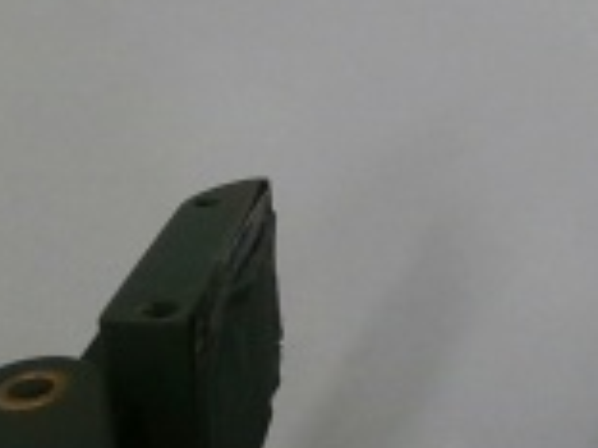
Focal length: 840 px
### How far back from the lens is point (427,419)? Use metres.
approximately 0.154 m

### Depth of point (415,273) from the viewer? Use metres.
approximately 0.162 m

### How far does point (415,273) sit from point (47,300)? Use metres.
approximately 0.070 m

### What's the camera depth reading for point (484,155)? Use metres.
approximately 0.169 m

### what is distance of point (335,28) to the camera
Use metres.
approximately 0.179 m

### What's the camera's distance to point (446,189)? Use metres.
approximately 0.167 m

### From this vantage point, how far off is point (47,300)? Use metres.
approximately 0.164 m

